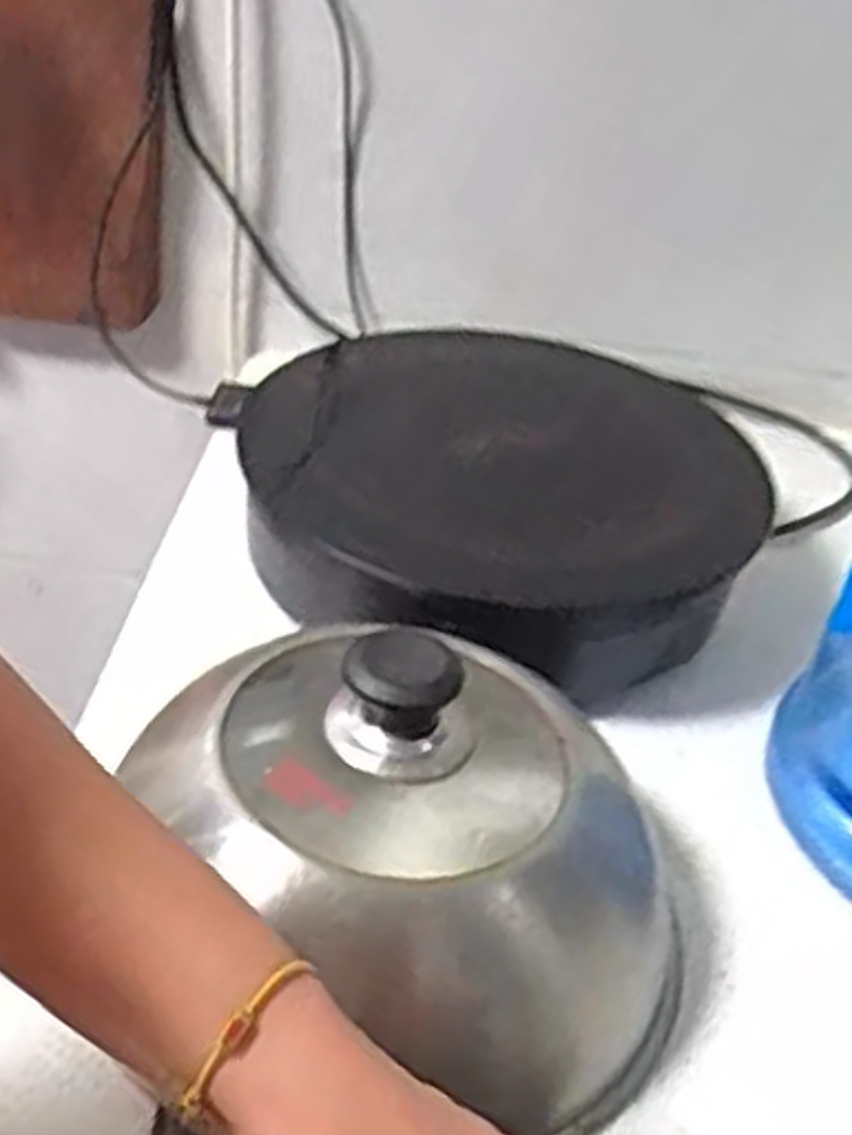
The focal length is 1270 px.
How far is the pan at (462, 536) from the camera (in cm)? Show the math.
Endpoints: (214, 393), (756, 554)
Real size ≈ 36.0 cm
Size in the image = √((756 - 214)² + (554 - 393)²) = 565 px
Depth = focal length · real size / size in the image = 1270 · 36.0 / 565 = 80.9 cm
